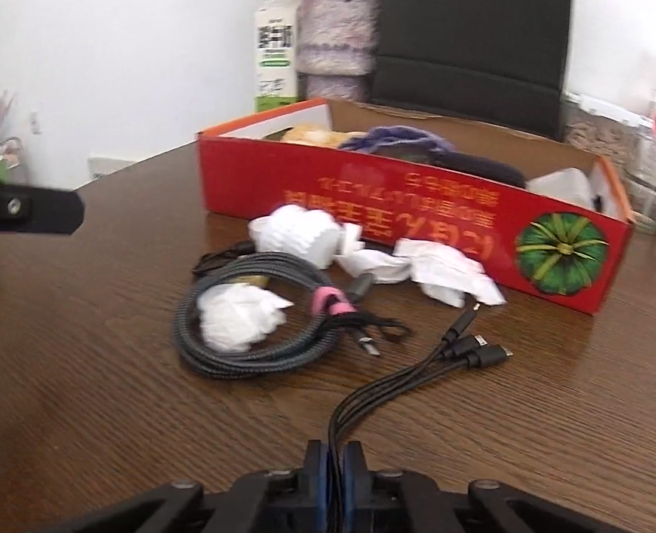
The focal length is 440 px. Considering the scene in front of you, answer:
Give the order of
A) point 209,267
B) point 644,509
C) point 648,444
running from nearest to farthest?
point 644,509 → point 648,444 → point 209,267

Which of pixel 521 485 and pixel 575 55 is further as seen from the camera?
pixel 575 55

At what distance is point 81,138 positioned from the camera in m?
1.218

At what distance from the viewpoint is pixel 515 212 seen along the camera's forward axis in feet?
0.843

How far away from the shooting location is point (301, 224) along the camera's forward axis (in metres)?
0.269

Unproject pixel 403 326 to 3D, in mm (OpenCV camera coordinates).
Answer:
(41, 32, 238)

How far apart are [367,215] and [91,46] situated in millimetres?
1167

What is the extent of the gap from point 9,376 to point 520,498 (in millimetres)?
256

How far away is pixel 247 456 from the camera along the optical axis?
6.55 inches

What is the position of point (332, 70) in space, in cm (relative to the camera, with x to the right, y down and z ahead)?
(0.6, -28.9, 60.8)

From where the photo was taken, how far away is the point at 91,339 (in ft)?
0.756

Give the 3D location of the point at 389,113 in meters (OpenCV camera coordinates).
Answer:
(0.069, -0.180, 0.495)

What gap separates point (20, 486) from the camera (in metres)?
0.142

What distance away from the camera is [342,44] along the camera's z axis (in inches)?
23.14

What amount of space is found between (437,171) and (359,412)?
6.24 inches

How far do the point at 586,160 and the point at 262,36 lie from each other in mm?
525

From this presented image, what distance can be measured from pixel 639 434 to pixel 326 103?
1.559ft

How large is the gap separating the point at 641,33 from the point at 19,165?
1953 mm

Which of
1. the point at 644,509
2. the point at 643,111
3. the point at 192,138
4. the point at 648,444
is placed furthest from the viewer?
the point at 192,138

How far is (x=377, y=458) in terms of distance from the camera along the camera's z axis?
0.546ft

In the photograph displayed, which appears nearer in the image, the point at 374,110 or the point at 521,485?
the point at 521,485

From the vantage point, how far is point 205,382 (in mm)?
203

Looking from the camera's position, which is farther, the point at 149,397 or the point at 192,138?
the point at 192,138
